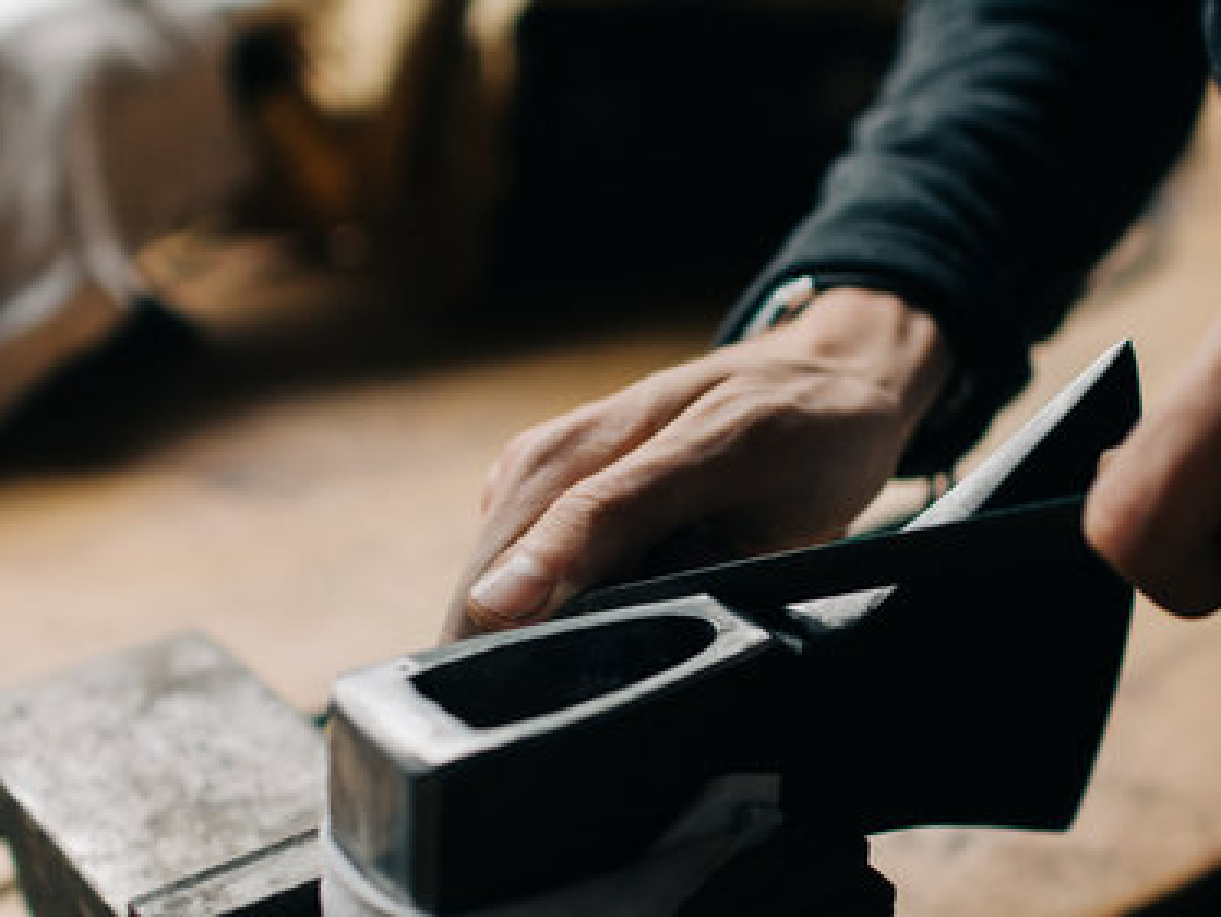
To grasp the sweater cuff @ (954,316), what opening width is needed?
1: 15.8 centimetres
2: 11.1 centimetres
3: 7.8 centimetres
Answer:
3
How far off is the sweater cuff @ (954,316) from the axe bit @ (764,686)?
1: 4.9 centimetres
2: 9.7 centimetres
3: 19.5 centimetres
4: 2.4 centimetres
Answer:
3
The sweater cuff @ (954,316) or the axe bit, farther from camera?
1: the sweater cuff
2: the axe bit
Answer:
1
